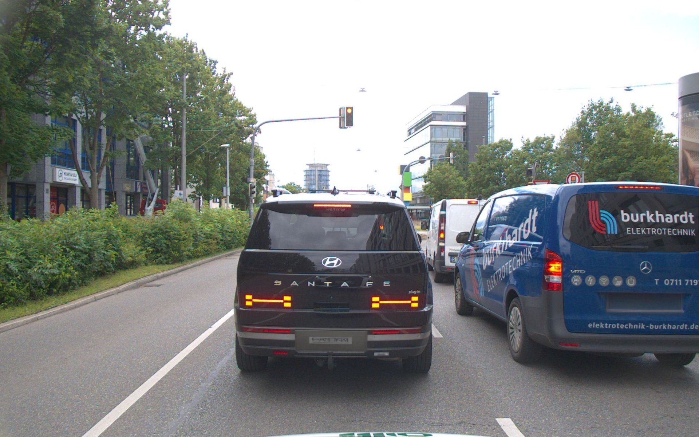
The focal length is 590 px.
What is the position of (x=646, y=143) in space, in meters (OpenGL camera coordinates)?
(22.00, 5.14, -44.39)

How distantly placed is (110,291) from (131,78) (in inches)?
642

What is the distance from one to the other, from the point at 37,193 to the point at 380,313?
36.1m

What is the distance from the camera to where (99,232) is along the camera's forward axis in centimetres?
1276

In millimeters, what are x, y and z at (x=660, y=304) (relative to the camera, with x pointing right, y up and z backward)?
(2878, -804, -5532)

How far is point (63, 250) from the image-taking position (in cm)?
1142

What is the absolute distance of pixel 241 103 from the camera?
57612mm

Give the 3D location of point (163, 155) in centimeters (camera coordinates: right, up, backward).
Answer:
(-1401, 413, -4292)

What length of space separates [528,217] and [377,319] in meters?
2.50

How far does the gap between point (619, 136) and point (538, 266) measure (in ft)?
151

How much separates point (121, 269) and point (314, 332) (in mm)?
11984

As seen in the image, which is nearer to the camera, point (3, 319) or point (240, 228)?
point (3, 319)

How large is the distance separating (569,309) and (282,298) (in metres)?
2.67

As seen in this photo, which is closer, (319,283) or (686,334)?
(319,283)

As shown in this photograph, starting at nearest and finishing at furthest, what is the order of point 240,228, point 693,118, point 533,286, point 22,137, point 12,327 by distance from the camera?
point 533,286
point 12,327
point 693,118
point 22,137
point 240,228

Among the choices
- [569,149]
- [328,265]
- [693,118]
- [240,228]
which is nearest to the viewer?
[328,265]

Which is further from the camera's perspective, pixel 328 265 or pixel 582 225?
pixel 582 225

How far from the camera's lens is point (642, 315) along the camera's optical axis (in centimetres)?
546

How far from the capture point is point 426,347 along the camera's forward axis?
480 centimetres

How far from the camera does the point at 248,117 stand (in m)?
56.5

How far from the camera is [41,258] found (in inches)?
414

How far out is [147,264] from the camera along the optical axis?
54.7ft

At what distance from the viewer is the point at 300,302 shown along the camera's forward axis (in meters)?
4.88
